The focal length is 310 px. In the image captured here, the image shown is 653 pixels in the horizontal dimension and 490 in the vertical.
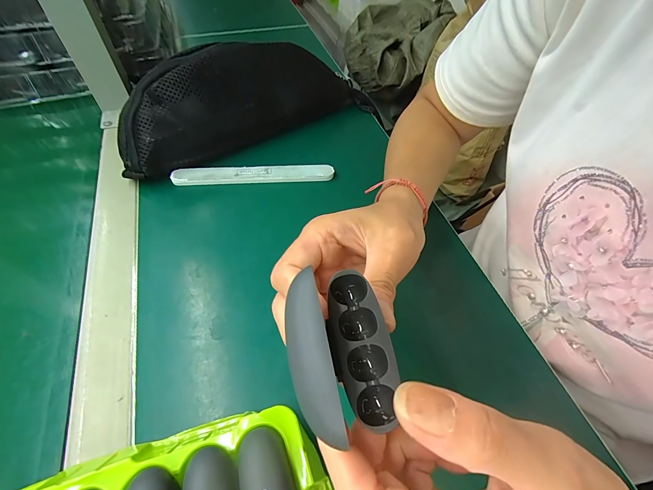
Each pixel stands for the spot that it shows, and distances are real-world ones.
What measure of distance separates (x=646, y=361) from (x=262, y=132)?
1.290ft

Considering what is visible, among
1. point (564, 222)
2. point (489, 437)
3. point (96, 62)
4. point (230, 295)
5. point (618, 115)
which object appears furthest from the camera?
point (96, 62)

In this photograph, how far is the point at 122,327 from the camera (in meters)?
0.245

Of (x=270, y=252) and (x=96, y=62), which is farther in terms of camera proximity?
(x=96, y=62)

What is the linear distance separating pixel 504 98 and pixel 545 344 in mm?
211

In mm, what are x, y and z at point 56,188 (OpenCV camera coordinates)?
(-455, -95, 526)

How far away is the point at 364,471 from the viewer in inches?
4.50

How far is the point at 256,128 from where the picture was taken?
36.9 cm

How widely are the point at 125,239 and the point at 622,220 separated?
15.04 inches

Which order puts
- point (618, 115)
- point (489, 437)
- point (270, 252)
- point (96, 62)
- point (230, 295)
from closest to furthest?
point (489, 437) < point (618, 115) < point (230, 295) < point (270, 252) < point (96, 62)

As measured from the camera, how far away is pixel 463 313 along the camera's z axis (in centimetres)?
32.1

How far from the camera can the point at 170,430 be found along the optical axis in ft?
0.681

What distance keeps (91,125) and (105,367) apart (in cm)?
39.6

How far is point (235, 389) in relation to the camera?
22.4 cm

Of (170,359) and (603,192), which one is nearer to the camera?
(603,192)

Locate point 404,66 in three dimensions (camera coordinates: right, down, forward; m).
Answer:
(0.275, -0.626, 1.093)

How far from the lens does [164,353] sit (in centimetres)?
23.6

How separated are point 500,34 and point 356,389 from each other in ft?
0.878

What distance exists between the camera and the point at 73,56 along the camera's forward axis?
34.9cm

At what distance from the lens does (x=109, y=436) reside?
204 mm

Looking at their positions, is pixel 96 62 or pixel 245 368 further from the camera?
pixel 96 62

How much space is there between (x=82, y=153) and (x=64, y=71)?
0.127 m

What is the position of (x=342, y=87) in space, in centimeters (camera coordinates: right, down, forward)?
(2.2, -21.0, 41.8)
